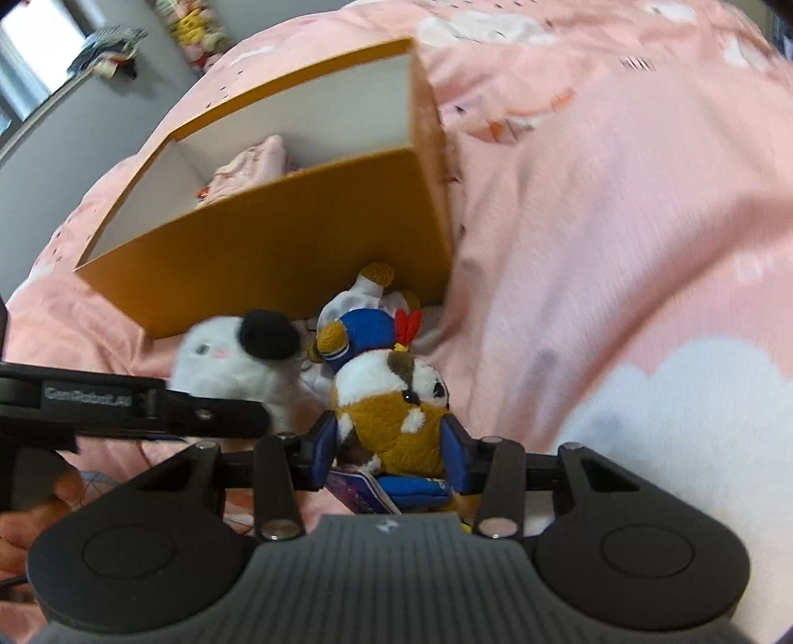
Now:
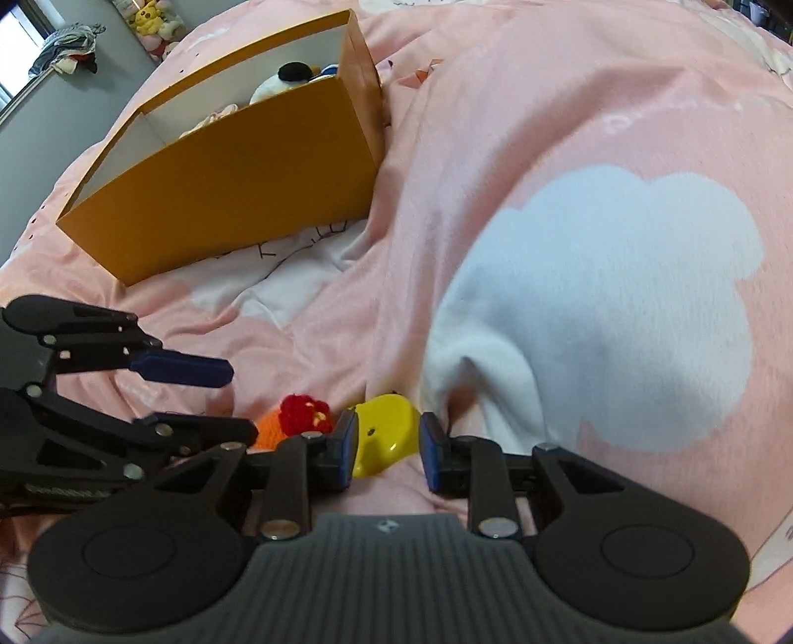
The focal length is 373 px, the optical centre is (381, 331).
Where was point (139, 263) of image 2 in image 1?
[168, 318]
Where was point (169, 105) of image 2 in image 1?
[205, 133]
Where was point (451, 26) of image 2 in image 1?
[520, 67]
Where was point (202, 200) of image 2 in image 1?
[245, 267]
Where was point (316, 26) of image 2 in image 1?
[376, 58]
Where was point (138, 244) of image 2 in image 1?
[167, 301]
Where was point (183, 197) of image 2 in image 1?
[222, 262]
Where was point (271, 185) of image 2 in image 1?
[331, 261]
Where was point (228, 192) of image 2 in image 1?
[277, 263]
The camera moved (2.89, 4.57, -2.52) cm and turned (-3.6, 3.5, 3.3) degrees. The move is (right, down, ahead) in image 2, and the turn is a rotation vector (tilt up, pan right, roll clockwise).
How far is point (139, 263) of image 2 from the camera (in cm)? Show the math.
Match in image 1: (168, 318)
Lens distortion: too large to triangulate
Estimated depth ~ 28.5 cm
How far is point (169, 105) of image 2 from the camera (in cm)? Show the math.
Match in image 1: (205, 133)
Lens distortion: too large to triangulate
Estimated depth ~ 32.5 cm
